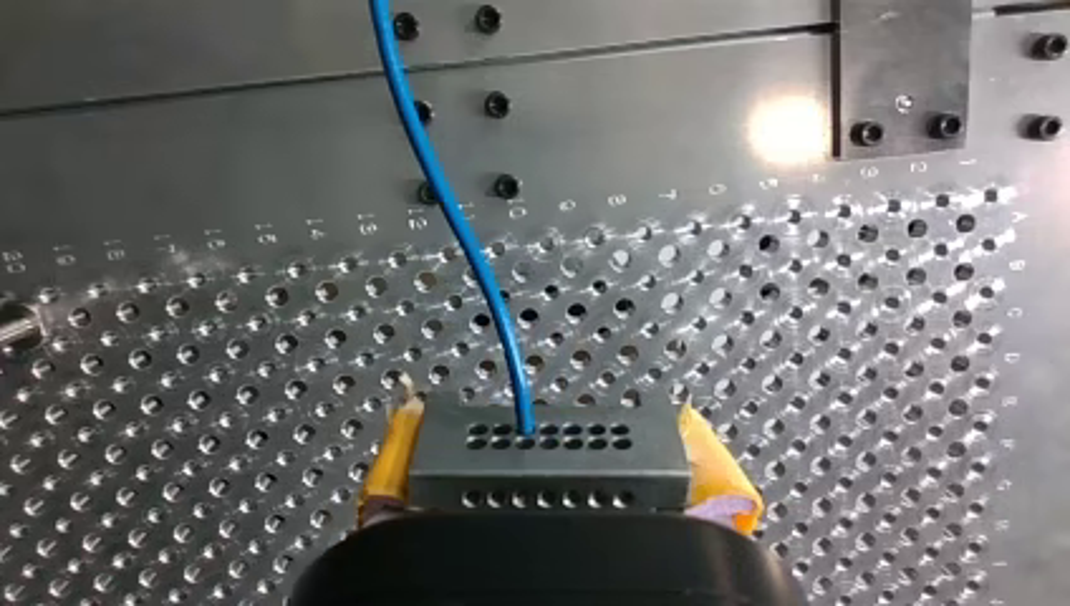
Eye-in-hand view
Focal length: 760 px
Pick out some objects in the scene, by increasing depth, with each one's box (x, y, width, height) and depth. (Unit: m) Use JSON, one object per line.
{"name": "dark metal plate", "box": [0, 0, 828, 114], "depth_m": 0.281}
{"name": "dark metal plate", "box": [833, 0, 139, 159], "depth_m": 0.289}
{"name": "black screw", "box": [929, 114, 35, 25], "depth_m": 0.290}
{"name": "black screw", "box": [485, 91, 27, 28], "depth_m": 0.291}
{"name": "black screw", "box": [850, 121, 36, 25], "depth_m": 0.292}
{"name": "silver metal bolt", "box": [0, 298, 43, 56], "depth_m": 0.295}
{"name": "black screw", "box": [1027, 116, 35, 25], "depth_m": 0.298}
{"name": "black screw", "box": [492, 174, 30, 25], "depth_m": 0.300}

